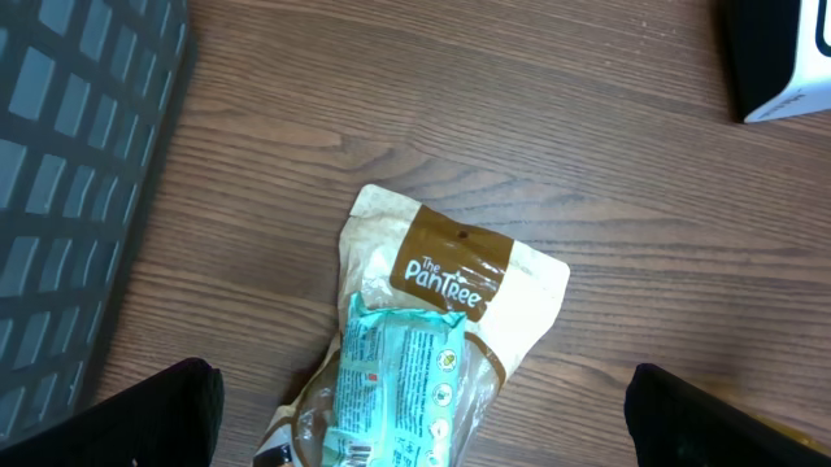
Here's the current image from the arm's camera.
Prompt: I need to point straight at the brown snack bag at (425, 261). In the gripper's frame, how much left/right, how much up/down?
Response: 0.5cm right / 6.2cm down

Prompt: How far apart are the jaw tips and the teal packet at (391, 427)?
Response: 17.0cm

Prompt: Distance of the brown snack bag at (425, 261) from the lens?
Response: 27.1cm

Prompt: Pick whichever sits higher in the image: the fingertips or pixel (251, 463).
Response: the fingertips

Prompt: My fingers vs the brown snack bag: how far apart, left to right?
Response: 0.5cm right

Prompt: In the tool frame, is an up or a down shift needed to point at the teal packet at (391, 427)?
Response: down

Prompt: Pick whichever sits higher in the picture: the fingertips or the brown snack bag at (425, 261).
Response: the brown snack bag at (425, 261)

